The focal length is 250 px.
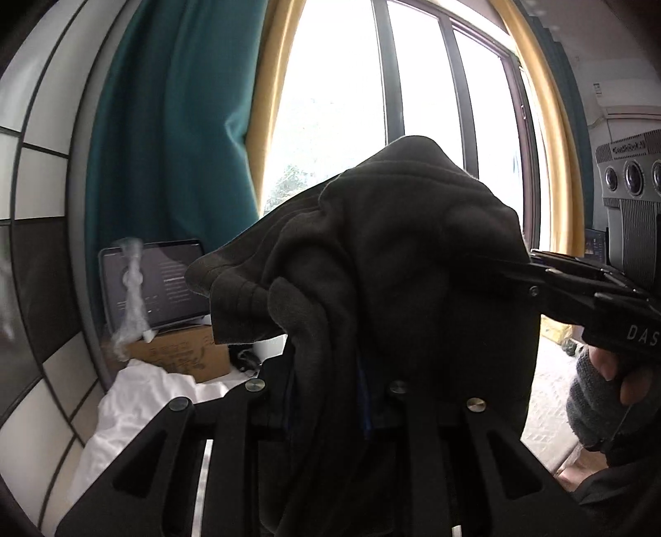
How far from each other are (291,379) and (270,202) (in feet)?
2.155

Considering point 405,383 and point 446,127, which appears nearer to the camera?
point 405,383

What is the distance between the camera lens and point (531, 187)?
944 mm

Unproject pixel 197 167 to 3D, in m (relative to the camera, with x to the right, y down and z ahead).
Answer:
(-0.256, -0.209, 0.420)

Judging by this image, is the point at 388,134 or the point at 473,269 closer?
the point at 473,269

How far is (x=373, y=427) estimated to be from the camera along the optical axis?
63 mm

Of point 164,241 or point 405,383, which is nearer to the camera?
point 405,383

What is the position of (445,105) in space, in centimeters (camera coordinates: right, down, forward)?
(44.4, -63.3, 72.0)

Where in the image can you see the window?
(338, 103)

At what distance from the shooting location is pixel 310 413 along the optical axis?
8.1cm

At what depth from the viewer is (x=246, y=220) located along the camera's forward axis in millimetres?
493

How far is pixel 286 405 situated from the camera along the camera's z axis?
0.072m

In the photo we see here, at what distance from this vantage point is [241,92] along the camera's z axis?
1.255 ft

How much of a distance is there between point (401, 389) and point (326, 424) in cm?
3.2

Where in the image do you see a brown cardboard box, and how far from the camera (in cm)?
(186,351), 41.5 cm

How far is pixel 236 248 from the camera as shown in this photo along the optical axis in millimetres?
129

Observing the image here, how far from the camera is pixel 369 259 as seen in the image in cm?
10.6

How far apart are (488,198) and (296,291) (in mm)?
100

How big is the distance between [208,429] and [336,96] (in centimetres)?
84.0
